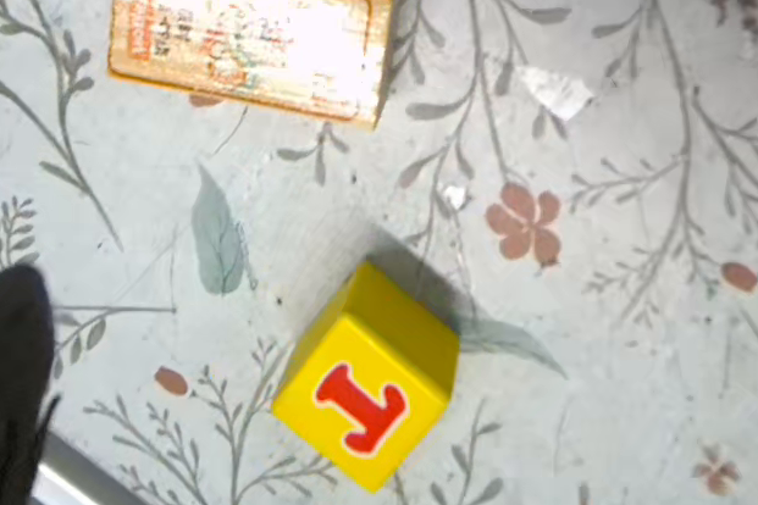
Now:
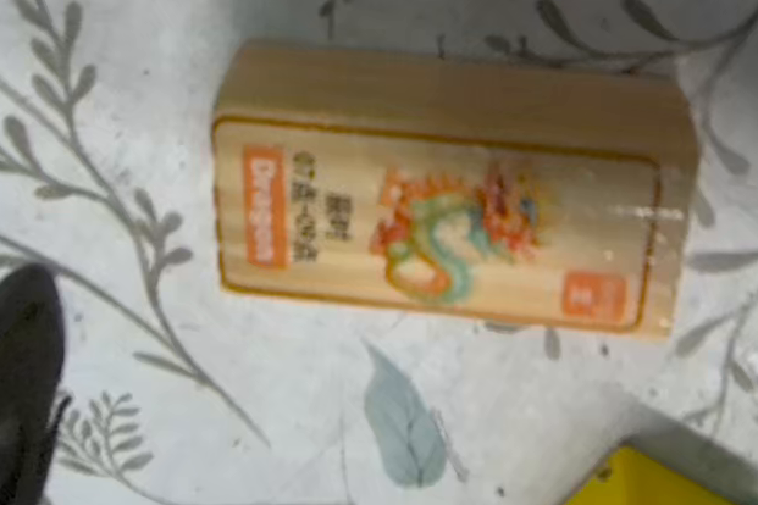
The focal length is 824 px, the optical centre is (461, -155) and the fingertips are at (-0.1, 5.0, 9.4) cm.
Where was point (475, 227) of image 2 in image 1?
[263, 37]
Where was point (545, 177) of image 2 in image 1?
[306, 5]
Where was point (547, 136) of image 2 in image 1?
out of view
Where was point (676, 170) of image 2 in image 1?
[383, 5]
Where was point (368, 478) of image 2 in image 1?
[187, 284]
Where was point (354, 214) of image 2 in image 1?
[193, 23]
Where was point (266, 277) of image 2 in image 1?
[136, 66]
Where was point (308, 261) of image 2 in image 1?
[162, 55]
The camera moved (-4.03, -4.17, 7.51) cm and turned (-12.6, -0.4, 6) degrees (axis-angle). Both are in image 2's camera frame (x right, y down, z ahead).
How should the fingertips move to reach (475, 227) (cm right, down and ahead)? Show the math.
Match in image 1: (263, 37)
Lens distortion: small
With the camera's turn undone = (263, 37) rotated by (12.6, 0.4, -6) degrees = (286, -129)
Parallax in y = -129 − 227 = -356 px
Pixels from centre = -129 − (-155) = 26 px
Depth = (focal length × move down − pixels from centre × move ahead) / parallax = (824 × (-4.17) − 26 × 7.51) / (-356) = (-3436.08 − 195.26) / (-356) = -3631.34 / (-356) = 10.2 cm
Right of the camera ≈ 0.2 cm
Down from the camera ≈ 4.4 cm
From the fingertips = (right, down, depth) − fingertips = (0.2, 4.4, 10.2) − (-0.1, 5.0, 9.4) = (0.3, -0.6, 0.8) cm
Between the fingers? maybe
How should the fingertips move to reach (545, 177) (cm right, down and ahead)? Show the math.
Match in image 1: (306, 5)
Lens distortion: small
With the camera's turn undone = (306, 5) rotated by (12.6, 0.4, -6) degrees = (323, -163)
Parallax in y = -163 − 177 = -340 px
Pixels from centre = -163 − (-155) = -8 px
Depth = (focal length × move down − pixels from centre × move ahead) / parallax = (824 × (-4.17) − (-8) × 7.51) / (-340) = (-3436.08 − (-60.08)) / (-340) = -3376 / (-340) = 9.9 cm
Right of the camera ≈ 1.0 cm
Down from the camera ≈ 3.8 cm
From the fingertips = (right, down, depth) − fingertips = (1.0, 3.8, 9.9) − (-0.1, 5.0, 9.4) = (1.1, -1.2, 0.5) cm
Between the fingers? maybe
